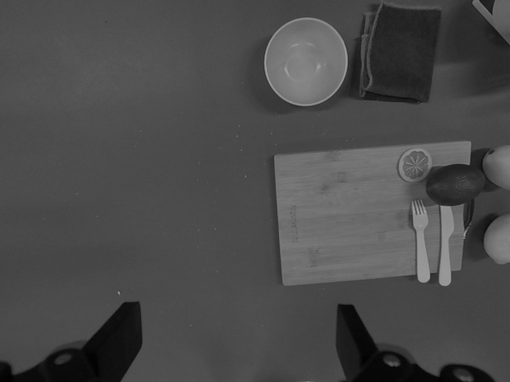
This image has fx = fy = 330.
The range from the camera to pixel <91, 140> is 21.7 inches.
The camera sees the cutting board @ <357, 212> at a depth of 22.2 inches.
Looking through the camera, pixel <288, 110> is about 21.1 inches away.
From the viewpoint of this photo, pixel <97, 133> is 21.6 inches away.
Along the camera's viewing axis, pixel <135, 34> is 20.2 inches out.
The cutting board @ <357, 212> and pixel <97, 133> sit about 17.8 inches from each other.
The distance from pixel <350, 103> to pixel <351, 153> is 3.2 inches.
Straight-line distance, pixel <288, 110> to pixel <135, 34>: 10.3 inches.
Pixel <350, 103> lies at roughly 21.0 inches from the camera.
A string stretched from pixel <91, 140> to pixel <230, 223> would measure 10.6 inches.
